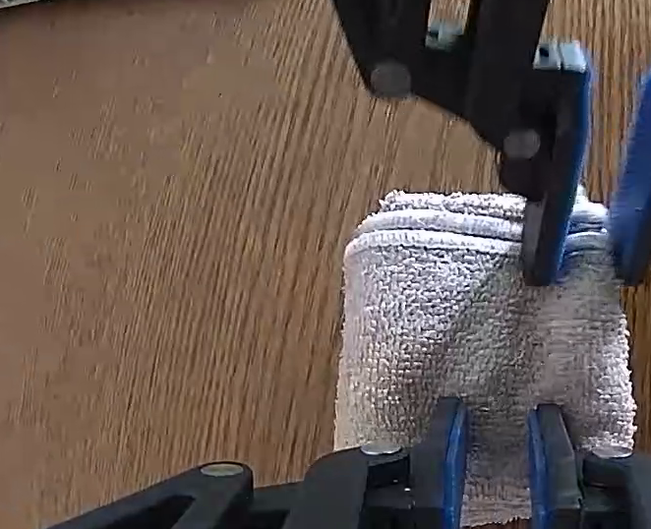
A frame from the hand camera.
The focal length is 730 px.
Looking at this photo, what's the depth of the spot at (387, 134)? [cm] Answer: Approx. 23.8 centimetres.
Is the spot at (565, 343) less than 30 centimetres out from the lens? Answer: Yes.
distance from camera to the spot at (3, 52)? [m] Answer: Approx. 0.342 metres.
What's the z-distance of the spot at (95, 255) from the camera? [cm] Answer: Approx. 27.1 centimetres.
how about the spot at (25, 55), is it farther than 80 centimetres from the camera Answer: No.
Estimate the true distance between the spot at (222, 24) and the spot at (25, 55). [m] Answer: Approx. 0.119 metres.
